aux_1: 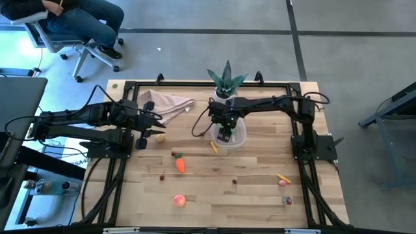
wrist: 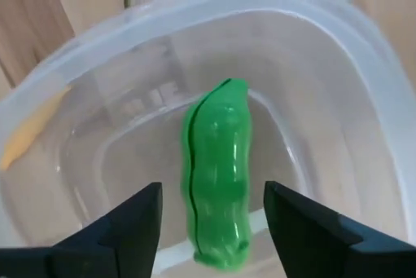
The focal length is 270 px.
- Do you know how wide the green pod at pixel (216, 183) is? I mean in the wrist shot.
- About 2.8cm.
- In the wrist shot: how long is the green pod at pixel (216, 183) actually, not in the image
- About 7.8cm.
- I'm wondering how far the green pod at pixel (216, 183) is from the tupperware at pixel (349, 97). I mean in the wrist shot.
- About 8.0cm.
